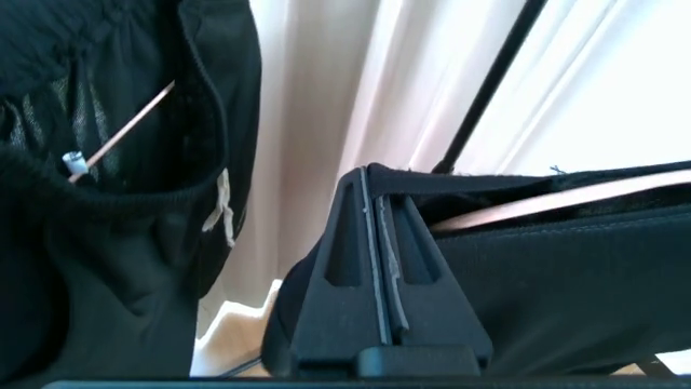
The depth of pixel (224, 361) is 41.5 inches.
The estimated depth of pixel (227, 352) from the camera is 42.3 inches.
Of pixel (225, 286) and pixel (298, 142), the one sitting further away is pixel (225, 286).
